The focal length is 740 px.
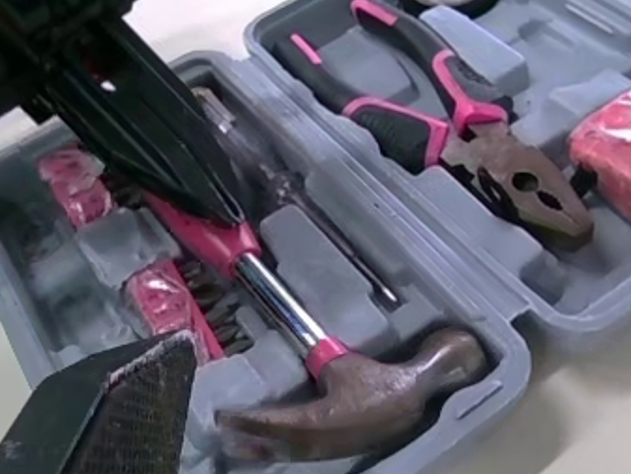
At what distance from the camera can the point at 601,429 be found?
188 mm

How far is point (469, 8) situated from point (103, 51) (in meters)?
0.150

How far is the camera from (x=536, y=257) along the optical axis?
213 mm

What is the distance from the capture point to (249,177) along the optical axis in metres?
0.265

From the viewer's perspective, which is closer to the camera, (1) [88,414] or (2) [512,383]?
(1) [88,414]

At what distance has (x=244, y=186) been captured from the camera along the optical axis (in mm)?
264

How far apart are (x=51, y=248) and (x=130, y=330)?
0.058 metres

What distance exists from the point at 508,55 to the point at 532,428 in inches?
5.68

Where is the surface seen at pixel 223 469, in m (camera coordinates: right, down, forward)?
(-0.025, 0.064, 0.199)

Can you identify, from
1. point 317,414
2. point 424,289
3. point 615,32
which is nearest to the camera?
point 317,414

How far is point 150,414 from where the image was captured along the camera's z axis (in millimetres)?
85

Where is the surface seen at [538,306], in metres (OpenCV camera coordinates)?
(0.062, 0.020, 0.201)

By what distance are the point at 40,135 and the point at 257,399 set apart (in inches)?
5.76

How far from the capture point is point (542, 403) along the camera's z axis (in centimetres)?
19.6

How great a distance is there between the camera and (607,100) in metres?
0.248

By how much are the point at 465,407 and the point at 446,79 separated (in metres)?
0.132

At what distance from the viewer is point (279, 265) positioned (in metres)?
0.234

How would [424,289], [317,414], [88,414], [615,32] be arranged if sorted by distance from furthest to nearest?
[615,32], [424,289], [317,414], [88,414]

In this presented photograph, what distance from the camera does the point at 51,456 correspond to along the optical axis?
0.066 meters

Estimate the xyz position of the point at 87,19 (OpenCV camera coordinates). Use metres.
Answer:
(-0.065, -0.061, 0.220)

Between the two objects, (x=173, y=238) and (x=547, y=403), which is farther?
(x=173, y=238)

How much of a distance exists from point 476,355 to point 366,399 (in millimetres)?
34

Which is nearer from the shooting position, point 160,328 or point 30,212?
point 160,328
